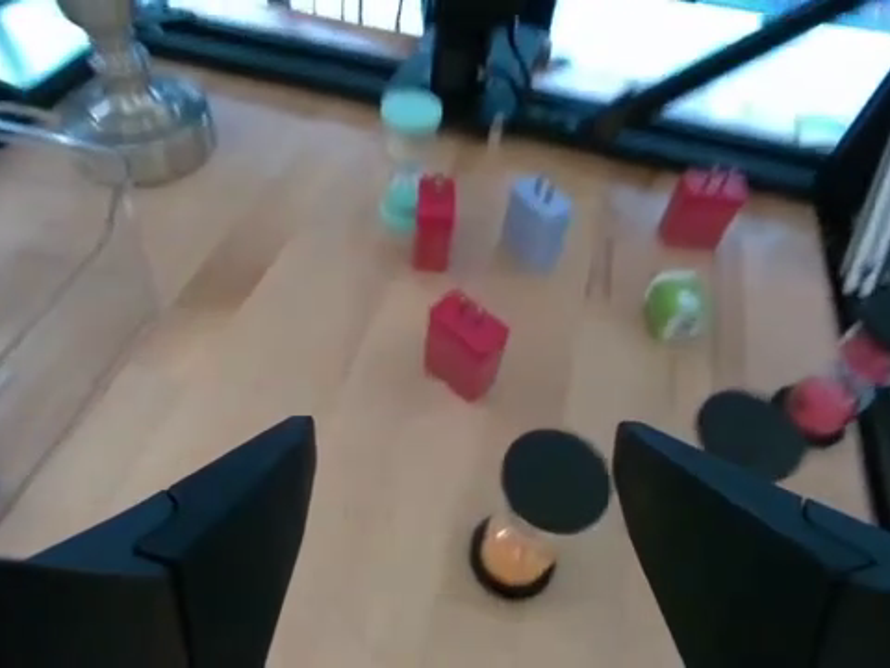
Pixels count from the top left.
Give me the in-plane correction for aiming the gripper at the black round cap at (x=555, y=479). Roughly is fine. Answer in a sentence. The lateral and vertical move bringing the gripper in line with the black round cap at (x=555, y=479) is 5 cm to the right and 8 cm down.
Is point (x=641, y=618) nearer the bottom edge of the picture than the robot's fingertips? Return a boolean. True.
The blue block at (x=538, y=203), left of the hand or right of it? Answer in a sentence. Horizontally, the blue block at (x=538, y=203) is offset from the gripper to the right.
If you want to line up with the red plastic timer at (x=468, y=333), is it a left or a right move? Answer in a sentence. Relative to the gripper, the red plastic timer at (x=468, y=333) is on the right.
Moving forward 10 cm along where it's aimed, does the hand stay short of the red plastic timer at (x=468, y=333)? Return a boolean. True
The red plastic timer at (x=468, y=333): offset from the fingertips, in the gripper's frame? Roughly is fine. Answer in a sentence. Using the gripper's own axes, the move from the fingertips to the red plastic timer at (x=468, y=333) is 3 cm to the right, 6 cm down and 24 cm forward.
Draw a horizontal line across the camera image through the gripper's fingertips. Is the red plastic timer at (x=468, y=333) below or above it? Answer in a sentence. In the camera image, the red plastic timer at (x=468, y=333) is above the gripper's fingertips.
